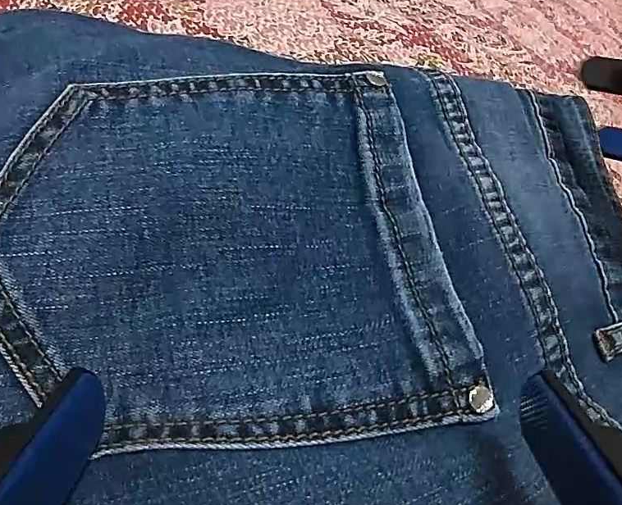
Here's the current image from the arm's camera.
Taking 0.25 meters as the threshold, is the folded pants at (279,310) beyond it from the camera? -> No
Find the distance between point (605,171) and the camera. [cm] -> 21.7 centimeters
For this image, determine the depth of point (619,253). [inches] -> 7.5 inches
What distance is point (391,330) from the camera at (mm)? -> 138 millimeters
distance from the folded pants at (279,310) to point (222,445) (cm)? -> 4.0 centimeters
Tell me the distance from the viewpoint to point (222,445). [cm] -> 10.8 centimeters
